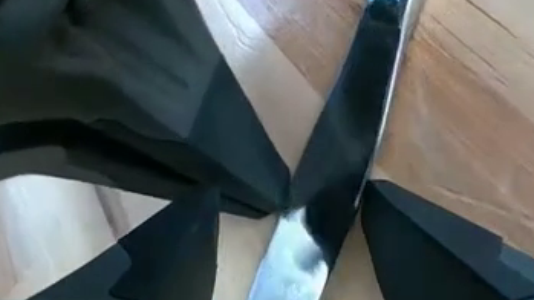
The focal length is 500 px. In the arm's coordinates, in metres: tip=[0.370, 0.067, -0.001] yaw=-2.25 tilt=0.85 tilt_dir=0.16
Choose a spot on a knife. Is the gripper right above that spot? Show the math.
Knife: pixel (343, 149)
Going straight down, the gripper lands at: (325, 205)
Gap right in the picture ≈ 0.005 m
Gap up in the picture ≈ 0.013 m
Picture right, in the arm's axes = (cos(yaw), sin(yaw)) = (cos(-2.25), sin(-2.25)) = (-0.628, -0.778)
Picture up, in the arm's axes = (-sin(yaw), cos(yaw)) = (0.778, -0.628)
Move = gap right × picture right + gap up × picture up = 0.005 × (-0.628, -0.778) + 0.013 × (0.778, -0.628) = (0.007, -0.012) m
Target = tip + move = (0.370, 0.067) + (0.007, -0.012) = (0.377, 0.055) m
Distance to move = √(0.007² + (-0.012)²) = 0.014 m
Lined up (within 0.02 m)? 0.014 < 0.02, so yes
